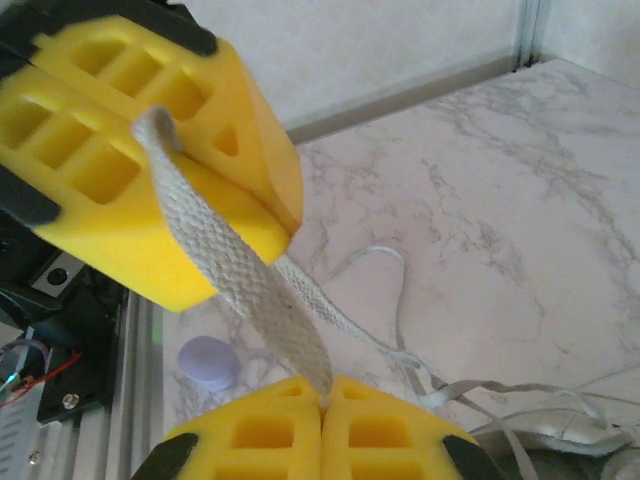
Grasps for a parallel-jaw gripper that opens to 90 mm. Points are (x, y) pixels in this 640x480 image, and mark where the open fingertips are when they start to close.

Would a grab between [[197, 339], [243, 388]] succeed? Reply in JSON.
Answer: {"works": true}

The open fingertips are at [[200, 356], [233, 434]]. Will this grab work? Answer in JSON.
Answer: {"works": false, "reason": "finger_hits_object"}

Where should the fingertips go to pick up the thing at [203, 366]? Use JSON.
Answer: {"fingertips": [[191, 397], [233, 340]]}

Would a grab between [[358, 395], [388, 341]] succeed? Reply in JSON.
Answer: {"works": false, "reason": "off_balance"}

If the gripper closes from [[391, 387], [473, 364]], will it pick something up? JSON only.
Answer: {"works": true}

